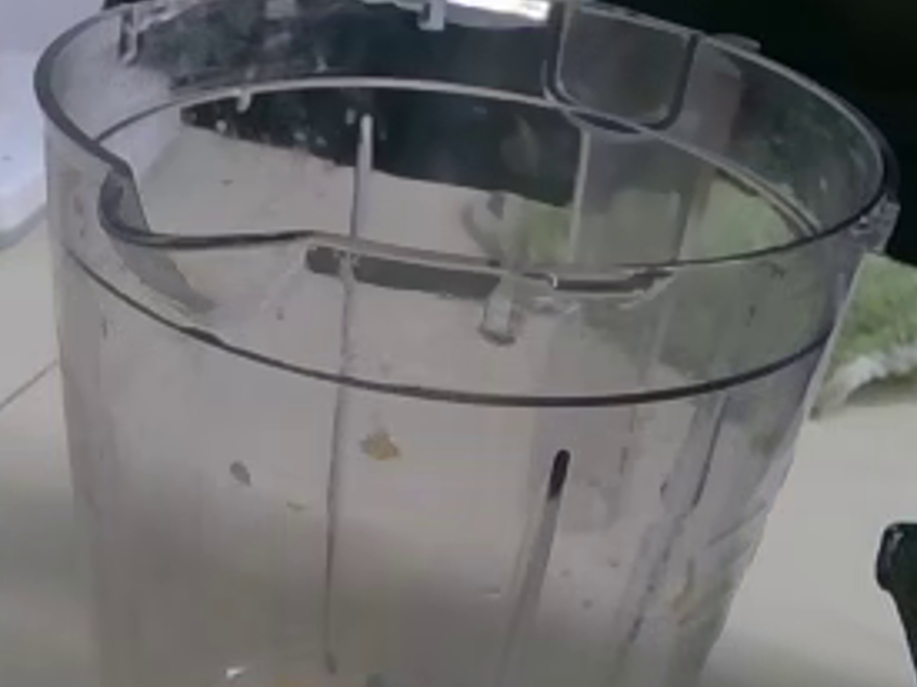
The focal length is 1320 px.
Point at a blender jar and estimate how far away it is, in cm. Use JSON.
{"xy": [441, 635], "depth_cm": 18.5}
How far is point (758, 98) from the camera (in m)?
0.218
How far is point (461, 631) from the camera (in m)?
0.184
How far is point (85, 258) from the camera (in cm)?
16.7
